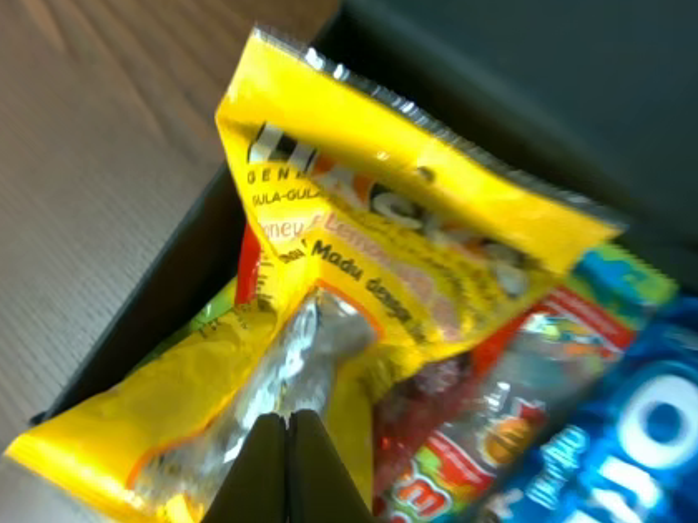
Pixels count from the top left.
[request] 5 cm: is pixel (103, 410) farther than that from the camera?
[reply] Yes
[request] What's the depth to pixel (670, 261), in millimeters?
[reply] 178 mm
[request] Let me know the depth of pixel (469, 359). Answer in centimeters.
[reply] 19.1 cm
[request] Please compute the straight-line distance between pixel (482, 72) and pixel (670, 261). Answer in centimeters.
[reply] 8.4 cm
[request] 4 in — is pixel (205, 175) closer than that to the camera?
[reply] No
